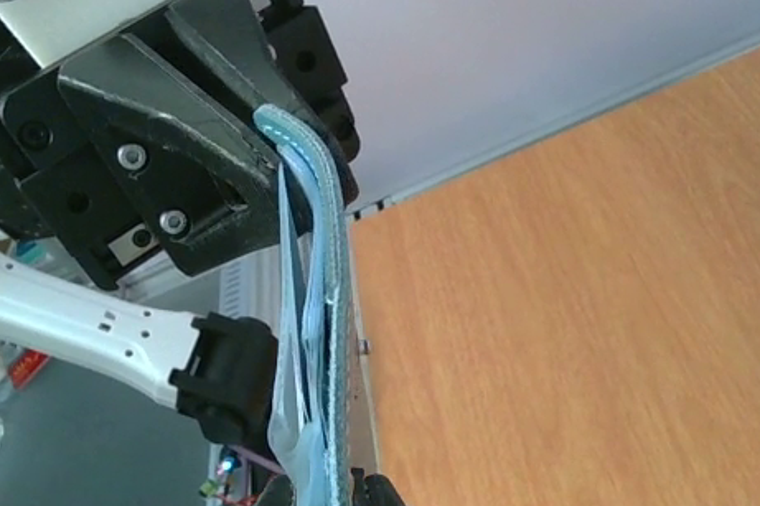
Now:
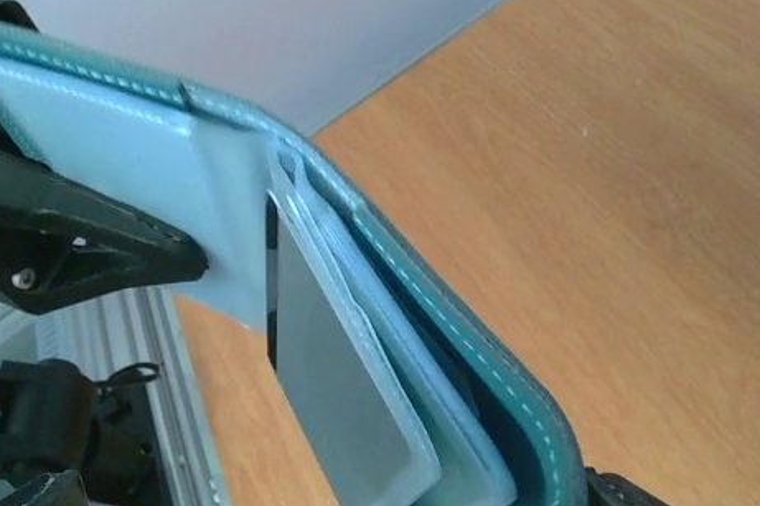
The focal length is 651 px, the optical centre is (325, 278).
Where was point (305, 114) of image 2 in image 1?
[519, 122]
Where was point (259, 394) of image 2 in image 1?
[429, 395]
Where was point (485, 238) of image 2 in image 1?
[701, 295]
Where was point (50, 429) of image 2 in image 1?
[242, 384]
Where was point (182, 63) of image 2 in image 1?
[413, 54]
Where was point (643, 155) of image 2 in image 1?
out of view
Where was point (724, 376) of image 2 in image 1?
out of view
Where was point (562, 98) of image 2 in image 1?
out of view
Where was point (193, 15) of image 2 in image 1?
[436, 9]
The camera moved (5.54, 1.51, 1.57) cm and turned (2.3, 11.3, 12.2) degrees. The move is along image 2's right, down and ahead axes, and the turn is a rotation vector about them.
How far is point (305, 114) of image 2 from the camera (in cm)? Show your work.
Match in image 1: (519, 122)
Lens distortion: small
With the camera's turn undone = (519, 122) rotated by (-2.3, -11.3, -12.2) degrees = (353, 131)
Shift in x = 353 - 305 = 48 px
Pixels from centre = 353 - 325 = 28 px
Depth = (focal length * move right - pixels from centre * move ahead) / shift = (651 * 5.54 - 28 * 1.57) / 48 = (3606.54 - 43.96) / 48 = 3562.58 / 48 = 74.2 cm
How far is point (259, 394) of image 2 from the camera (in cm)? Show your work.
Match in image 1: (429, 395)
Lens distortion: small
With the camera's turn undone = (429, 395) rotated by (-2.3, -11.3, -12.2) degrees = (326, 409)
Shift in x = 326 - 259 = 67 px
Pixels from centre = 326 - 325 = 1 px
Depth = (focal length * move right - pixels from centre * move ahead) / shift = (651 * 5.54 - 1 * 1.57) / 67 = (3606.54 - 1.57) / 67 = 3604.97 / 67 = 53.8 cm
